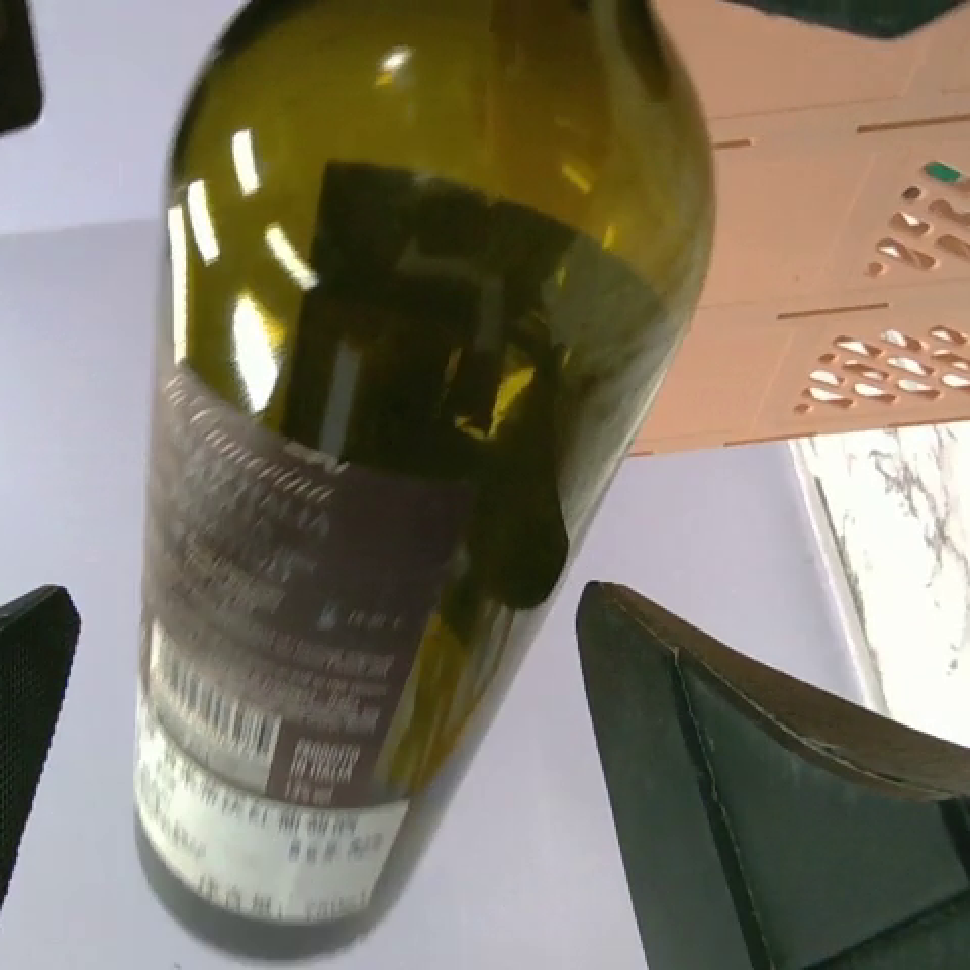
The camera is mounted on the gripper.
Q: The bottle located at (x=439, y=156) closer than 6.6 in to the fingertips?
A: Yes
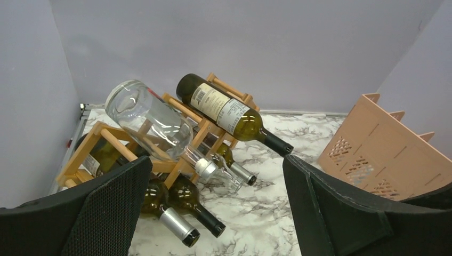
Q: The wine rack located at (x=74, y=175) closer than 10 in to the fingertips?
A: No
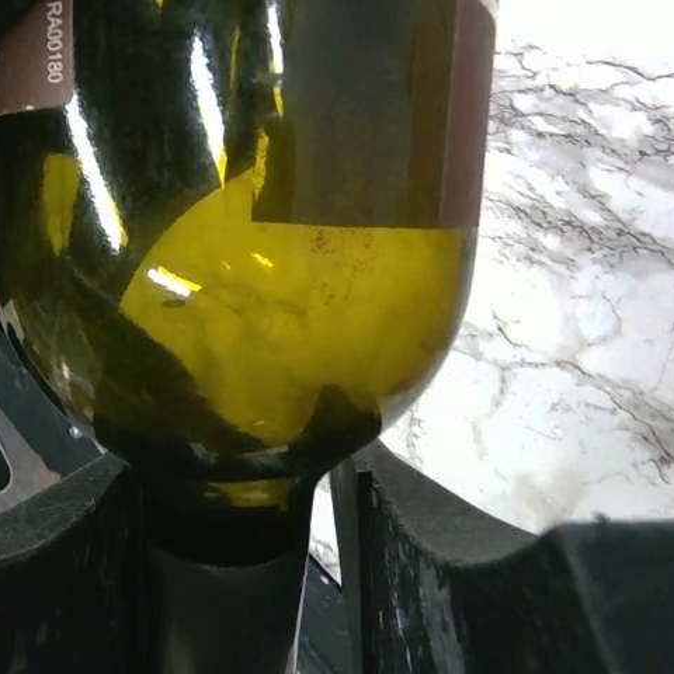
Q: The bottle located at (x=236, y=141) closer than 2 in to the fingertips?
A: No
